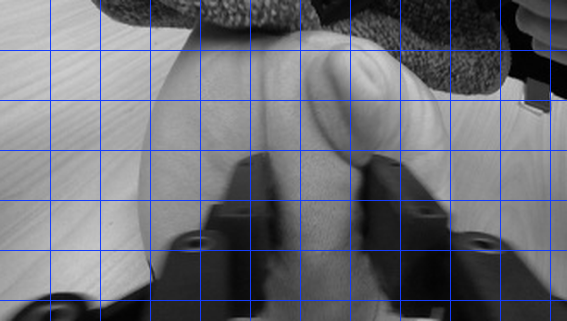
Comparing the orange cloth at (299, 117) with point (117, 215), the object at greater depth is point (117, 215).
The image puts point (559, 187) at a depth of 254 millimeters.
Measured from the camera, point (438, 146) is 114 millimeters away.
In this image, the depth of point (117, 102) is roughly 252 millimeters.
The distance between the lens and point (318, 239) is 94 millimeters.
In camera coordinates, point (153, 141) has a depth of 117 millimeters.
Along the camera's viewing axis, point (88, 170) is 210 millimeters out.
